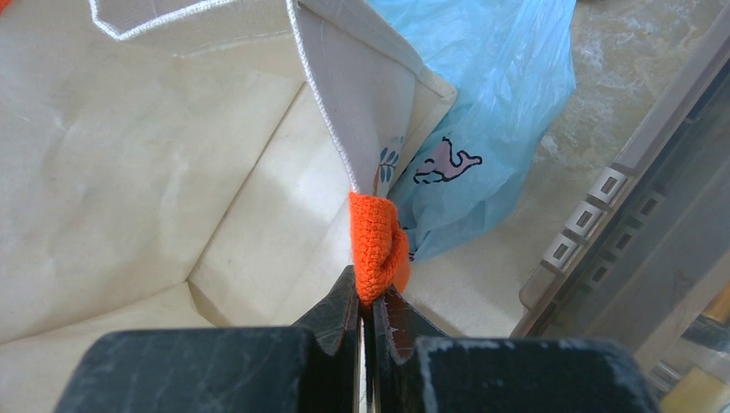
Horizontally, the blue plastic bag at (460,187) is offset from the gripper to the right.
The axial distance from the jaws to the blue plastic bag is 92 mm.
